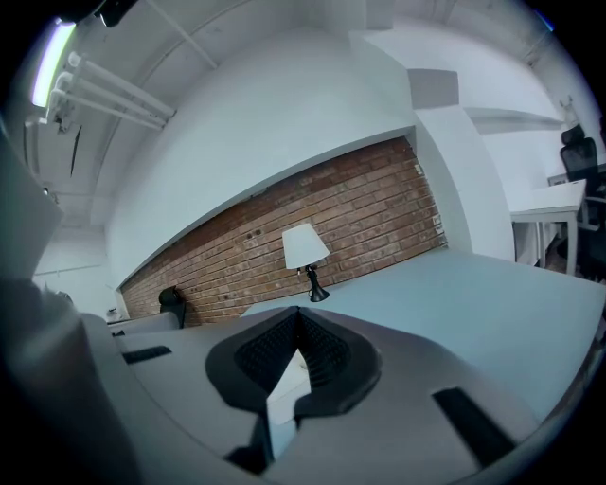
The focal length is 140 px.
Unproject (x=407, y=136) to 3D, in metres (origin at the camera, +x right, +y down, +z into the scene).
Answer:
(0.629, -0.600, 0.624)

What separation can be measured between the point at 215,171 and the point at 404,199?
3.712ft

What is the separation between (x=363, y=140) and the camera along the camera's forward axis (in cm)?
60.1

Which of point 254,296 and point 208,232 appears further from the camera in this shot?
point 208,232

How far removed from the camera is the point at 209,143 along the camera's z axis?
0.786 meters

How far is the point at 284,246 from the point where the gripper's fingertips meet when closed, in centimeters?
55.1

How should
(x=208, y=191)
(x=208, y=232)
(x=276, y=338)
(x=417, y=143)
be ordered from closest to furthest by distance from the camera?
(x=276, y=338) < (x=417, y=143) < (x=208, y=191) < (x=208, y=232)

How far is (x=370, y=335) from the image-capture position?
2.45 inches

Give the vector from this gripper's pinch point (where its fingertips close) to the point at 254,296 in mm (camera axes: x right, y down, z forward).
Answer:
(-309, 335, 792)

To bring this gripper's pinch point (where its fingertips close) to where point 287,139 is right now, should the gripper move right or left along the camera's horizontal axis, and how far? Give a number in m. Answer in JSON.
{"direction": "left", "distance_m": 0.066}

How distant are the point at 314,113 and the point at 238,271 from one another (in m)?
1.075

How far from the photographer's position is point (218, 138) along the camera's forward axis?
2.518 feet

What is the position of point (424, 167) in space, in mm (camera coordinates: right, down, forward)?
(696, -401, 609)

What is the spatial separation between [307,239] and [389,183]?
0.560m

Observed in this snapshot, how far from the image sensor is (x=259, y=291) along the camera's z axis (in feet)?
2.908

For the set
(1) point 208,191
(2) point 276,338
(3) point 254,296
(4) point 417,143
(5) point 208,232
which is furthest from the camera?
(5) point 208,232

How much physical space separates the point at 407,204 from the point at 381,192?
0.537 feet

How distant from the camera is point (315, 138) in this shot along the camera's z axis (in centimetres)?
63.4

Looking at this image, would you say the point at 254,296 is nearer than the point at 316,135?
No

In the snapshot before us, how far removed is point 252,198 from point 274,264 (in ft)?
1.457

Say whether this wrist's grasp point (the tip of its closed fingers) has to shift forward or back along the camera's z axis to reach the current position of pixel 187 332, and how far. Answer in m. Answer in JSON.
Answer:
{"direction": "back", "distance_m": 0.051}

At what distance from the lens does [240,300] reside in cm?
92.9

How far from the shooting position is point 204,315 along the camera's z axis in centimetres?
103.3

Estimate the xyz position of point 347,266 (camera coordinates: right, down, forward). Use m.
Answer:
(0.256, 0.156, 0.757)

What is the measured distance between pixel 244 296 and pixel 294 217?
64.5cm

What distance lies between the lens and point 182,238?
105.6 cm

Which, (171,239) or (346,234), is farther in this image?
(171,239)
